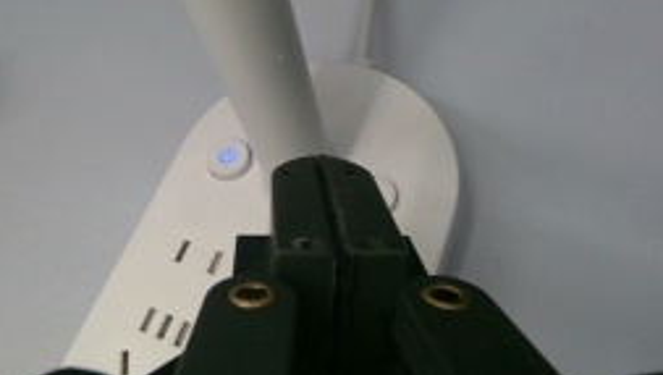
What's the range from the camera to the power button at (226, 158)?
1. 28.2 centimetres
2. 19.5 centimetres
2. 19.5 centimetres

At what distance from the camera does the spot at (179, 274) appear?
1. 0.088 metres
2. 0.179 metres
2. 0.179 metres

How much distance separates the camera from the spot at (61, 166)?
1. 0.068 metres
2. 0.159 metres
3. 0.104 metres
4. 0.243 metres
4. 0.243 metres

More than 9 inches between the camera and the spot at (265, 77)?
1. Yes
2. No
2. No

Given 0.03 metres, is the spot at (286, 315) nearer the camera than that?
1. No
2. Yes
1. No

